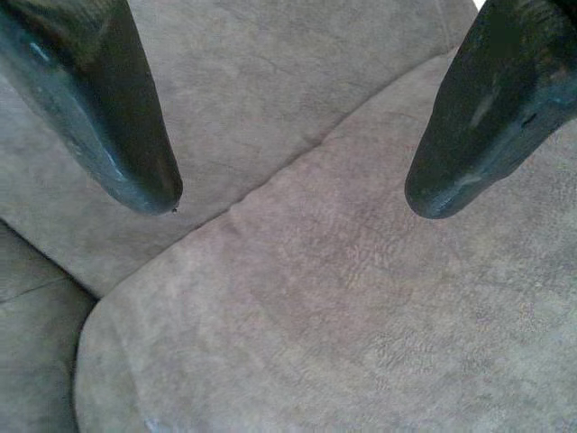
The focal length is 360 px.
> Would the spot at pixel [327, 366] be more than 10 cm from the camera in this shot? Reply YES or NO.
YES
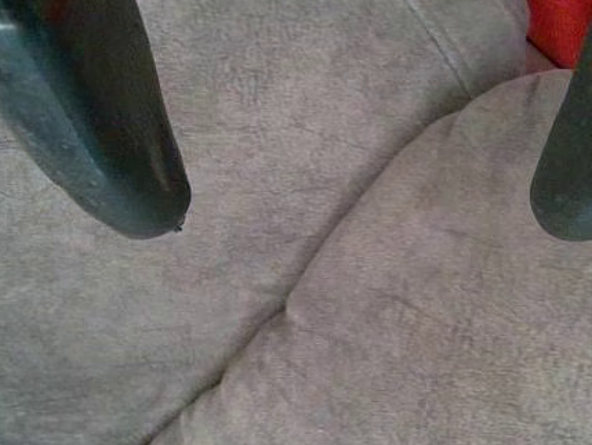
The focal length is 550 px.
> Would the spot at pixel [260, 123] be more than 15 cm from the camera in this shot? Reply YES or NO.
YES
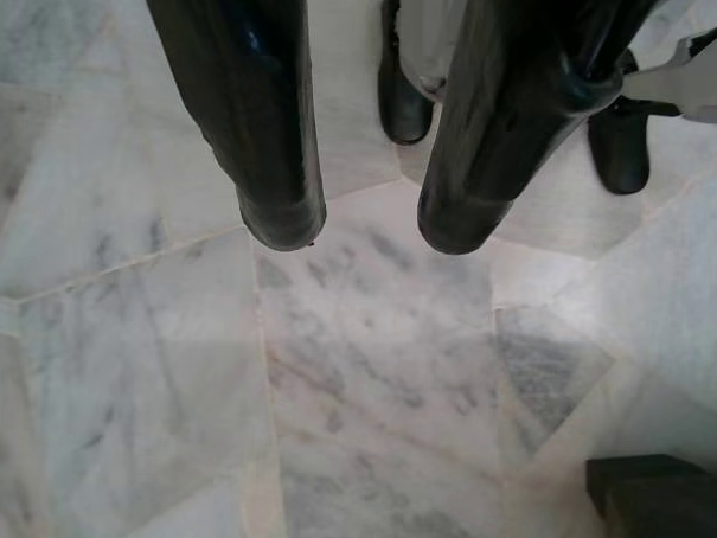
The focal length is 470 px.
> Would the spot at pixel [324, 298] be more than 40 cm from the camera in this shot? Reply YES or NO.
YES
